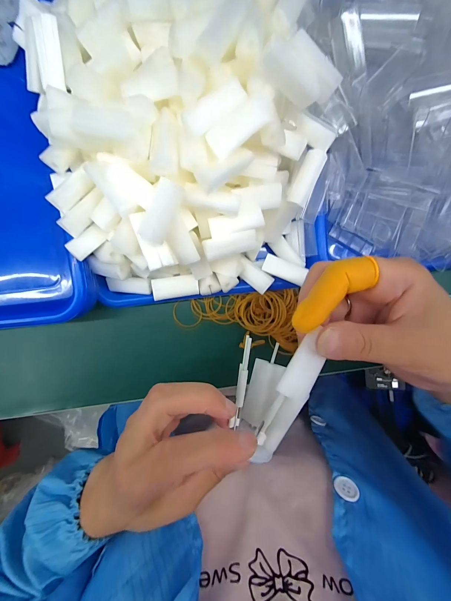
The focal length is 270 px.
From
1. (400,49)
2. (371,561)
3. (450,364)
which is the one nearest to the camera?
(450,364)

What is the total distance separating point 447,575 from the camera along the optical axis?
0.190 m

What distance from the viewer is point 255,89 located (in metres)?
0.184

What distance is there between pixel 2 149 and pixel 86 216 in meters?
0.230

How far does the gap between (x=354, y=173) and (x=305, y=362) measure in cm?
20.8

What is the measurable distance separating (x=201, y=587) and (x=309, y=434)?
183 mm

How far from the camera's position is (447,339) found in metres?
0.150

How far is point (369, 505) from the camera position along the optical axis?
221 mm

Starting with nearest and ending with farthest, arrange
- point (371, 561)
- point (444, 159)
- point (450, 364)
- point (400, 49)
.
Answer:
point (450, 364), point (371, 561), point (400, 49), point (444, 159)

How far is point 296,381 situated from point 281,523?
143 mm

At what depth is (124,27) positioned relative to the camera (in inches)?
8.43

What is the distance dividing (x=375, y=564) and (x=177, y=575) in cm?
13.4

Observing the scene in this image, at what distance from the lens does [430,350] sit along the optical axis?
5.88 inches

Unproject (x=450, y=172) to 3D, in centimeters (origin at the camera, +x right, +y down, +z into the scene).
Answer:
(21.4, -12.2, 25.9)

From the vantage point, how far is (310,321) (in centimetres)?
15.0

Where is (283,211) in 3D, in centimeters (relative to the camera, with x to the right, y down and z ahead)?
(5.5, -8.4, 25.7)

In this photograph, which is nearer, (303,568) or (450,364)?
(450,364)

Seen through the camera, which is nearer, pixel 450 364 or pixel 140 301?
pixel 450 364

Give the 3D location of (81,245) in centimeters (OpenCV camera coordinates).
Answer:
(-12.3, -4.7, 23.1)

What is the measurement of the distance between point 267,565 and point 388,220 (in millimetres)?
309

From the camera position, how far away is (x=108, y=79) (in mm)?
204

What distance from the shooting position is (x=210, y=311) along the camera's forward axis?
309 mm

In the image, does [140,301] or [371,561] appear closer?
[371,561]
